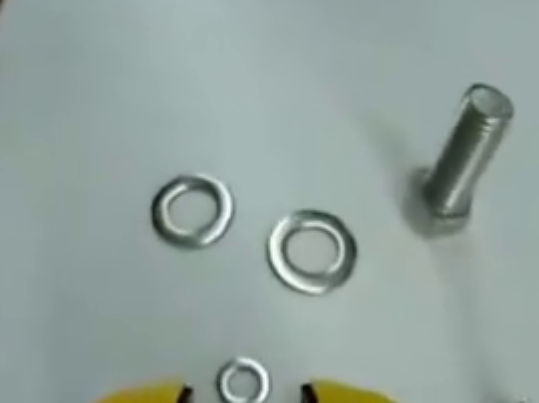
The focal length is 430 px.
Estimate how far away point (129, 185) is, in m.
0.20
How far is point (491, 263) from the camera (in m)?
0.16
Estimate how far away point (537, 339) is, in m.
0.14
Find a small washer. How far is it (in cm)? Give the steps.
Position in the image: (205, 235)
Opposite edges: (151, 211), (233, 211)
Apparent size = 233 - 151 = 82 px
Actual size ≈ 3.6 cm
Distance = focal length * actual size / apparent size = 430 * 3.6 / 82 = 18.9 cm
